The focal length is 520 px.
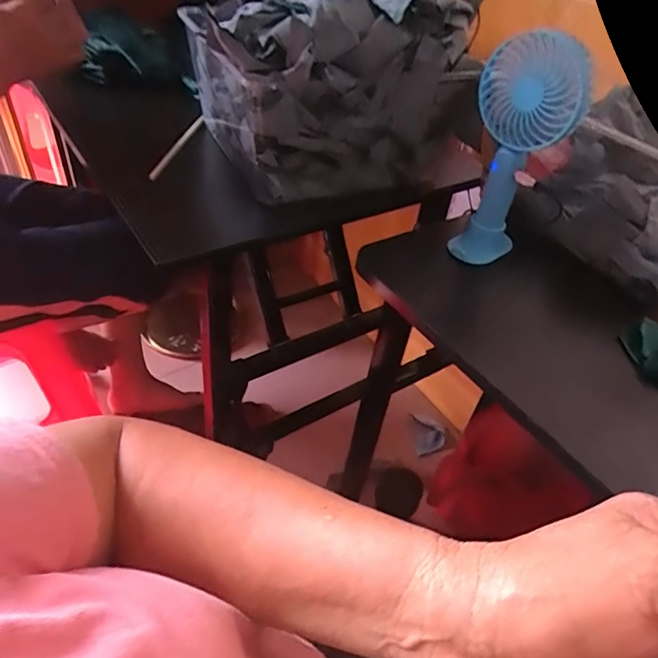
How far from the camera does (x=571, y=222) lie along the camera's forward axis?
0.582 meters

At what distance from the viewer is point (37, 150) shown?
175.7 cm

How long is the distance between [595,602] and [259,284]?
0.596 m

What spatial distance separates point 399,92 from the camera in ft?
1.839

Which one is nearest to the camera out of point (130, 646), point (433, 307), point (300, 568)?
point (130, 646)

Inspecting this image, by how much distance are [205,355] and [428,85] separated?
427 mm

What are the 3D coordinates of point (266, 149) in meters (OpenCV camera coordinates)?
(-0.067, -0.191, 0.552)

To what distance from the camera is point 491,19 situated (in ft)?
2.660

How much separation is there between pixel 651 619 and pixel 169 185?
2.918ft

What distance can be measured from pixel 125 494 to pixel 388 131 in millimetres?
486

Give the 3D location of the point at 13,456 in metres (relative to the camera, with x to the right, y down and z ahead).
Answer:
(-0.138, 0.055, 0.226)

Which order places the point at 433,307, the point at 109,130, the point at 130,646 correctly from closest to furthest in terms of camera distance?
the point at 130,646 < the point at 433,307 < the point at 109,130

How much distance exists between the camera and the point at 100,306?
83.1 centimetres

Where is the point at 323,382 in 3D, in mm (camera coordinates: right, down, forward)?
(-15, 141, 1361)

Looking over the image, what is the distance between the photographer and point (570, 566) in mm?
179

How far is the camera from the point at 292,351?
31.22 inches

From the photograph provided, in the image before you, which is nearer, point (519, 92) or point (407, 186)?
point (519, 92)

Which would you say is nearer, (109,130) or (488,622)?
(488,622)

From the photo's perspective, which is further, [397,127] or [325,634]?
[397,127]

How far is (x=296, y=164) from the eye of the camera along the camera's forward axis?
0.586 meters

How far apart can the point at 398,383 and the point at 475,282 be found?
0.704 feet

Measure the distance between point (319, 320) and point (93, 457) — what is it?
0.559 metres

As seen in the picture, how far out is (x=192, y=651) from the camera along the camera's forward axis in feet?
0.606
